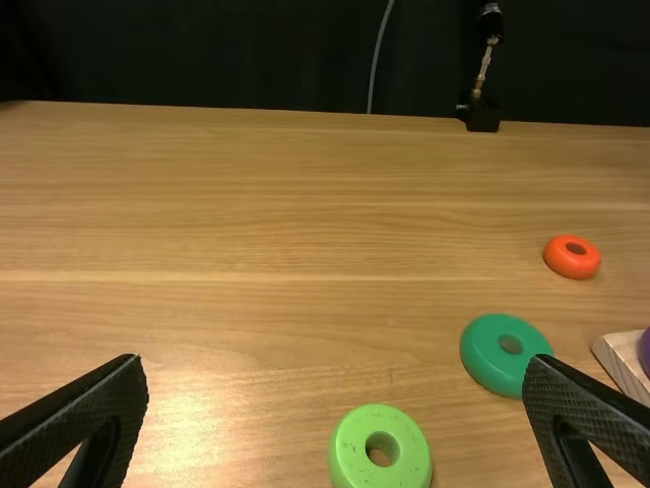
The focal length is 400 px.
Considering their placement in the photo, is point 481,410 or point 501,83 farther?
point 501,83

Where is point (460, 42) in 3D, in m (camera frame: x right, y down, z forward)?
(0.212, -0.320, 0.631)

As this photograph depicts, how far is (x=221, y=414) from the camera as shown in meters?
0.224

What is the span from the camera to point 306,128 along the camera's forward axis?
1.762 ft

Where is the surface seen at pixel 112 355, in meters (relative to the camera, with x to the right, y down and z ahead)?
(-0.136, 0.072, 0.249)

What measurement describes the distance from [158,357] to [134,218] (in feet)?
0.528

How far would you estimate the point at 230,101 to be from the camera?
671mm

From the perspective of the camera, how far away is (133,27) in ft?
1.964

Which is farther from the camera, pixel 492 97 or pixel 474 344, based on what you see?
pixel 492 97

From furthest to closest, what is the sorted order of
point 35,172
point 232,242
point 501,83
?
point 501,83 > point 35,172 > point 232,242

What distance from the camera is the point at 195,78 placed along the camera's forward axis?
64.7 cm

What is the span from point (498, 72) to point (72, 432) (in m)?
0.764

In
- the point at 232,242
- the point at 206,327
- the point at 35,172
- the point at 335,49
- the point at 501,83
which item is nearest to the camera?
the point at 206,327

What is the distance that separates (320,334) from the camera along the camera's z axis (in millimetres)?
272

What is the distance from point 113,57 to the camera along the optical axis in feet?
2.045

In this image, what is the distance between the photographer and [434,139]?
53.8cm

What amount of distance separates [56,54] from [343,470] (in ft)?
2.407

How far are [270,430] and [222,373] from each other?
0.048 metres

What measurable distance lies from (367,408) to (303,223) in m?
0.196

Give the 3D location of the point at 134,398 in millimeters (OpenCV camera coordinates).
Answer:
(-38, 30, 77)

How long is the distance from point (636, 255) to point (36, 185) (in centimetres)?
58.1

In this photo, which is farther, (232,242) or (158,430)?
(232,242)

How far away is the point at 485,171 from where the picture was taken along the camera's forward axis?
0.476m
